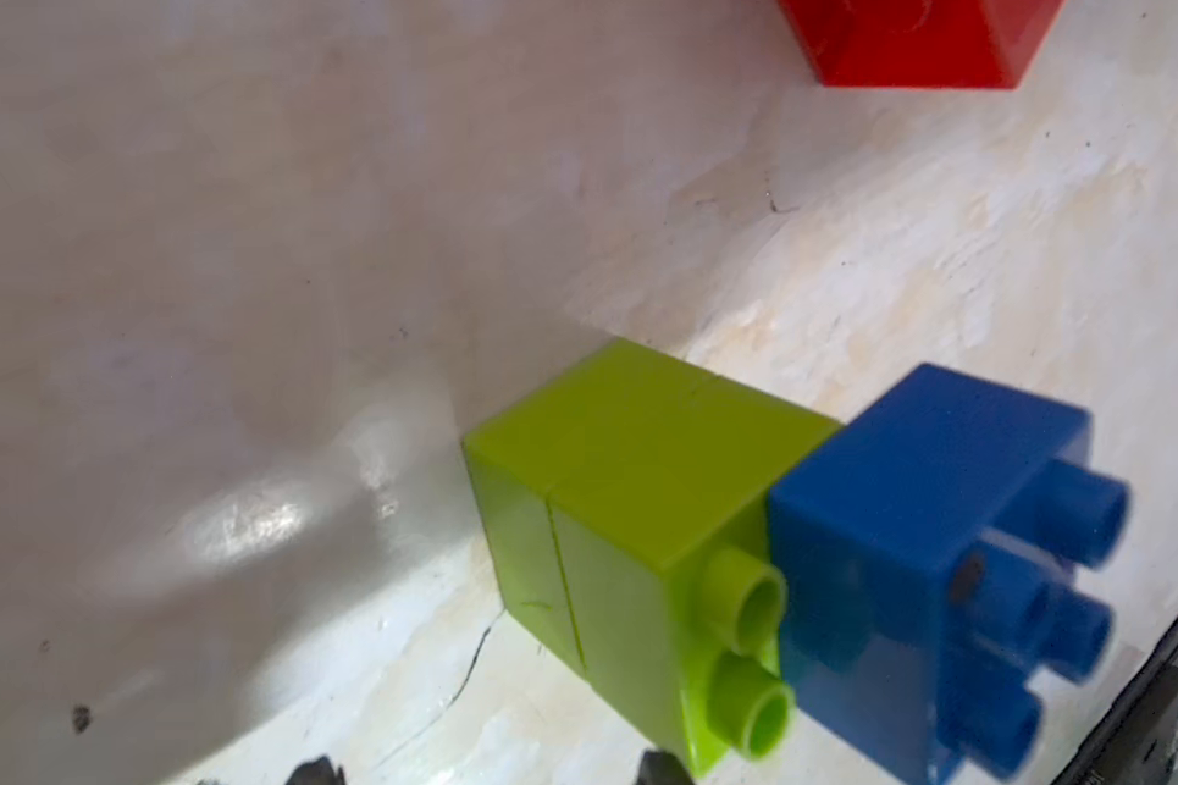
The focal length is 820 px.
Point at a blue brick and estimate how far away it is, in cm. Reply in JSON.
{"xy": [944, 517], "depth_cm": 8.3}
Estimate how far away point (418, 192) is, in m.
0.101
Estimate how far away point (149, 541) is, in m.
0.092
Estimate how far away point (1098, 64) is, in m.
0.203
